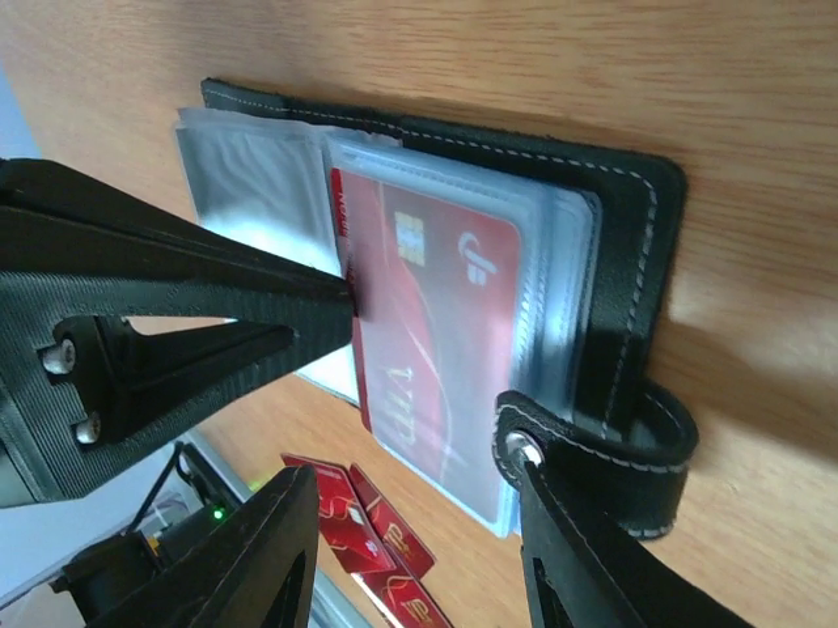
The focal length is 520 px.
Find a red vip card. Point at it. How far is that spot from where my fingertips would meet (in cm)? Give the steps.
Where the fingertips would meet: at (418, 492), depth: about 9.5 cm
Red vip card: at (347, 530), depth: about 26.6 cm
Ahead = object depth - fingertip depth = 26.6 - 9.5 = 17.1 cm
Right of the fingertips: about -3.6 cm
Down from the fingertips: about 8.0 cm
Total distance = sqrt(ahead^2 + right^2 + down^2) = sqrt(17.1^2 + (-3.6)^2 + 8.0^2) = 19.2 cm
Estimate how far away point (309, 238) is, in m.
0.145
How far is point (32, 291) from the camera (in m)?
0.089
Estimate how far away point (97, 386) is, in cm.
11.4
